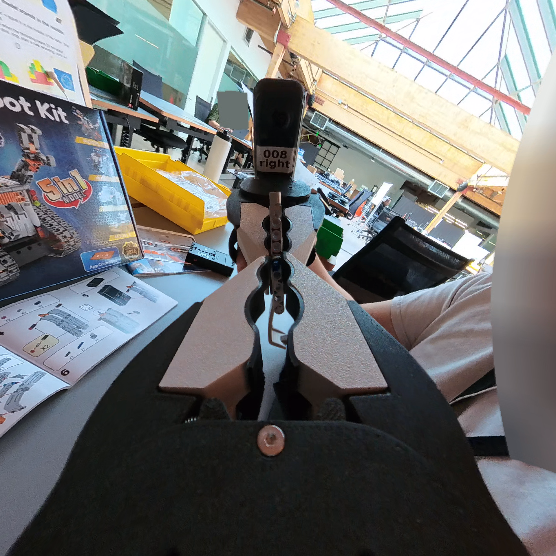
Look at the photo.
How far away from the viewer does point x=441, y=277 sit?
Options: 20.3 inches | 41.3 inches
41.3 inches
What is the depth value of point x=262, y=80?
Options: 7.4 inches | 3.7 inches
7.4 inches
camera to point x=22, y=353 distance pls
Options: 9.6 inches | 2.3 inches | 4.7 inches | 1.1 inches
9.6 inches
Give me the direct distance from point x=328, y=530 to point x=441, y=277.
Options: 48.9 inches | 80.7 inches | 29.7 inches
48.9 inches
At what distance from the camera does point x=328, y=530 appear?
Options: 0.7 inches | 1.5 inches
1.5 inches
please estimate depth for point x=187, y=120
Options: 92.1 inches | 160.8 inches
92.1 inches
